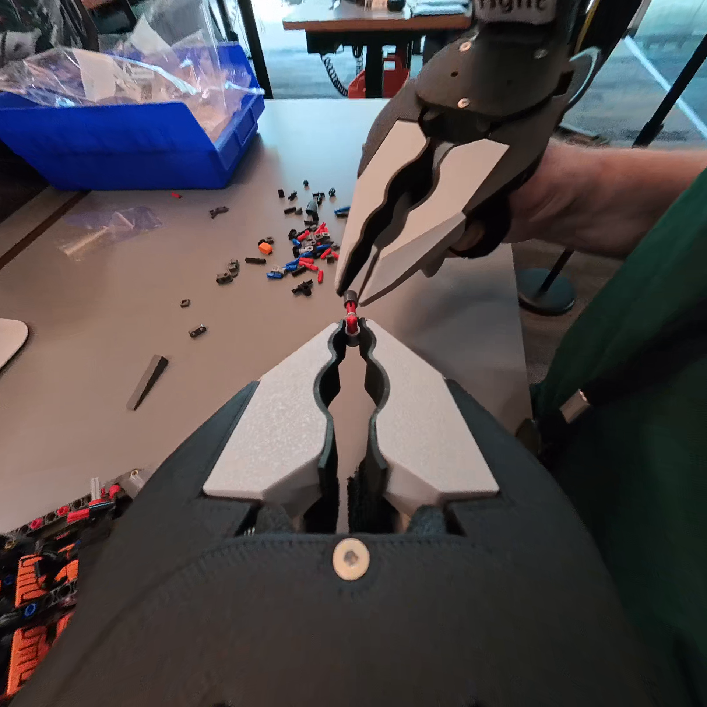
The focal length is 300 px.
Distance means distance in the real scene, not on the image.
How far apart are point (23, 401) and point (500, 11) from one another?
428 mm

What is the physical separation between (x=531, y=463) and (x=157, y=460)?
0.808ft

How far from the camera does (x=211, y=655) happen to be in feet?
0.13

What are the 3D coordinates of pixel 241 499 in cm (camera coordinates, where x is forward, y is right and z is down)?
(6.3, -2.4, 3.1)

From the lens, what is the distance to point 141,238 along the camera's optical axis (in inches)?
14.51

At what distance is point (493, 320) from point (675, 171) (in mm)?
153

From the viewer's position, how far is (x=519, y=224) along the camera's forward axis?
209mm

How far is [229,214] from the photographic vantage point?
383 mm

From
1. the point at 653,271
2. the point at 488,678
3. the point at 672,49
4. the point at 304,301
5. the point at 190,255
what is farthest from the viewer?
the point at 672,49

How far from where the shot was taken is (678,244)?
5.86 inches

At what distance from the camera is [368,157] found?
165 mm

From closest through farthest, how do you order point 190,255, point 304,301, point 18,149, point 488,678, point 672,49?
point 488,678 → point 304,301 → point 190,255 → point 18,149 → point 672,49

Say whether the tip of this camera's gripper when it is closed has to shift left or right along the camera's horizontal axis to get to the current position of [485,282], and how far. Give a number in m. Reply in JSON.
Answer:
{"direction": "right", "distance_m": 0.131}

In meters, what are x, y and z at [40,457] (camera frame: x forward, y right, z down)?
(0.226, -0.239, 0.079)

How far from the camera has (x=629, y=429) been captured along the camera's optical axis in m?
0.14

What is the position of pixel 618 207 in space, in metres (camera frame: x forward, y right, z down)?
(0.218, 0.195, -0.108)

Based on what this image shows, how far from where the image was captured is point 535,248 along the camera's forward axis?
4.570 ft

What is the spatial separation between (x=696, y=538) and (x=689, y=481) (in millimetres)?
20

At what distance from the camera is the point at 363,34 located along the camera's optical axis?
4.080 ft

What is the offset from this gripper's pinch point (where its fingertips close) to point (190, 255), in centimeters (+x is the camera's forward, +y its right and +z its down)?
(19.3, -19.0, -9.8)

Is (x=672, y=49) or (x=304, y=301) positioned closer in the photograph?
(x=304, y=301)

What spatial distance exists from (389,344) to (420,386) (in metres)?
0.03

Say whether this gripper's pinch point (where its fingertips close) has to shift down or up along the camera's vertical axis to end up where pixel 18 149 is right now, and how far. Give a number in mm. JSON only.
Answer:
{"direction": "up", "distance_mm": 251}

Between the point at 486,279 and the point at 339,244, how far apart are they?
0.534 feet

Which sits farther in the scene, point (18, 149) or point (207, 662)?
point (18, 149)

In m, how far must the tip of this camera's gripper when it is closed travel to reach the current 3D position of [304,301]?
0.15
